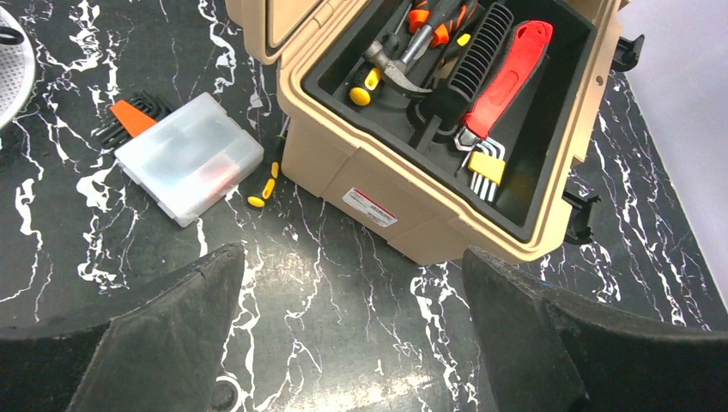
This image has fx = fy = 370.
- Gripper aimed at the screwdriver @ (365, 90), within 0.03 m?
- Nope.
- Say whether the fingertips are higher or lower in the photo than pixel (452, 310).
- Higher.
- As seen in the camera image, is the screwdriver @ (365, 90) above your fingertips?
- Yep.
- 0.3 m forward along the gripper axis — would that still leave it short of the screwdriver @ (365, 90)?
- Nope.
